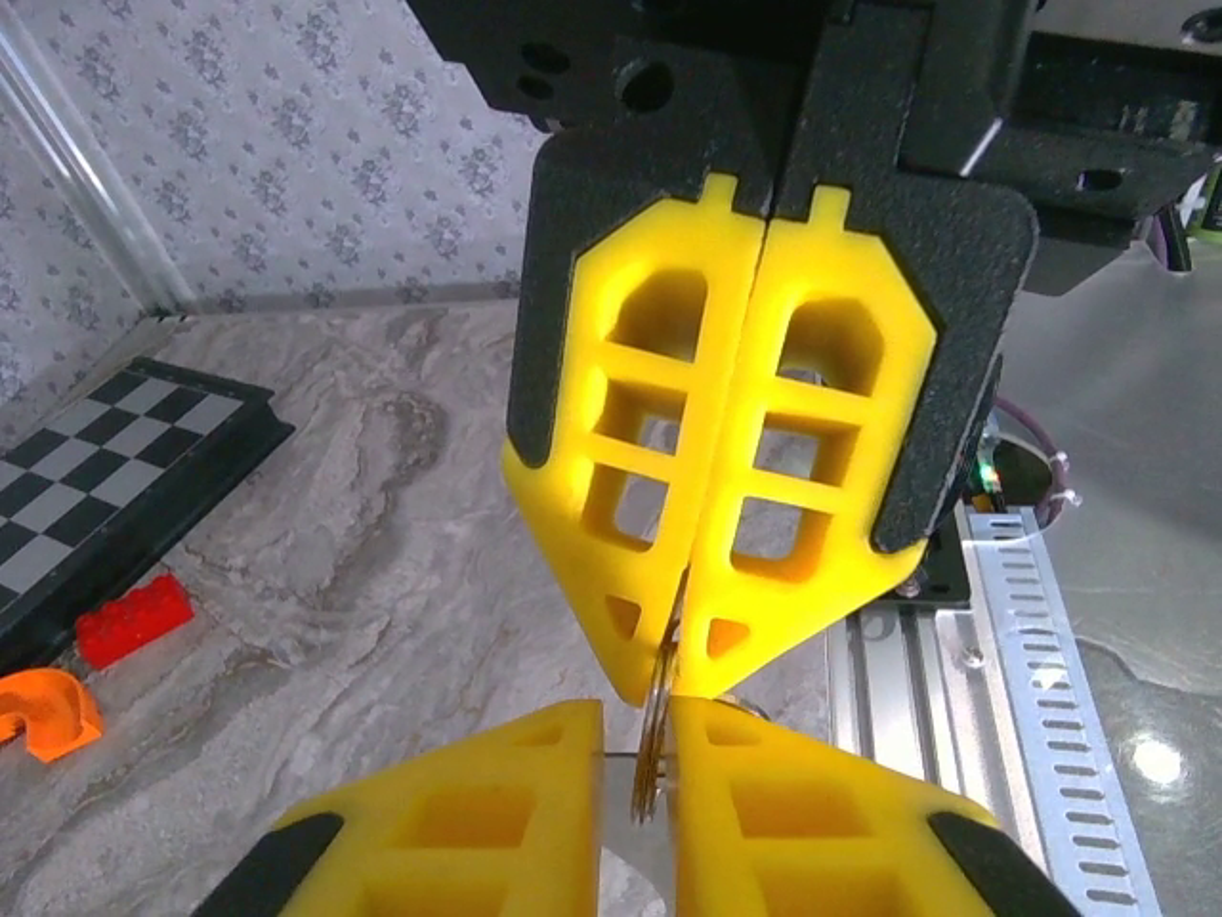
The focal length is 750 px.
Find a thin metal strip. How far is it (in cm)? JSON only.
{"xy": [1096, 860], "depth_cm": 32.7}
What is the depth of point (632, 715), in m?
0.407
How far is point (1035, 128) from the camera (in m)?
0.092
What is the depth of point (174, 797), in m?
0.410
